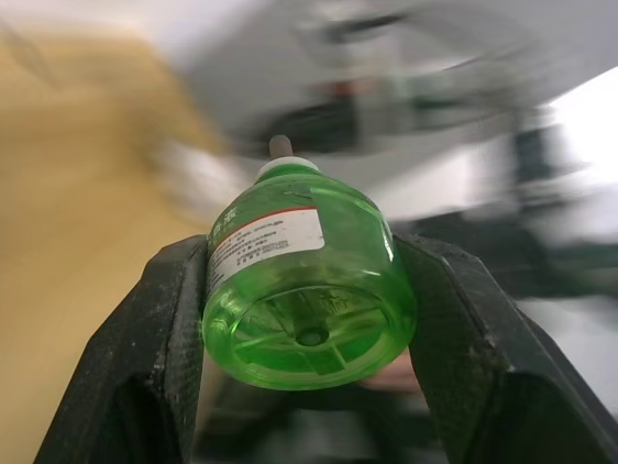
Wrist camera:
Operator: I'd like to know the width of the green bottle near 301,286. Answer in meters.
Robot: I'd say 0.038 meters.
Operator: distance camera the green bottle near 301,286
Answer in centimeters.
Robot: I'd estimate 7.5 centimeters.
